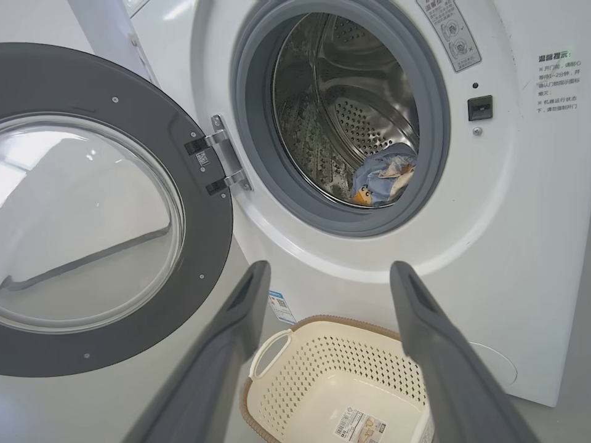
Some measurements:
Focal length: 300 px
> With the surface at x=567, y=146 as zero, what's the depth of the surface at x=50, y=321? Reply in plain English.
The camera's distance to the surface at x=50, y=321 is greater than its distance to the surface at x=567, y=146 by 8.3 in.
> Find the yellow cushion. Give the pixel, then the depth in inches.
The camera can't see the yellow cushion from here.
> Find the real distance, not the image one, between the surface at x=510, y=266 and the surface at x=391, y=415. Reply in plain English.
Measured point to point, the surface at x=510, y=266 and the surface at x=391, y=415 are 12.8 in apart.
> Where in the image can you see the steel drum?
x=357, y=93
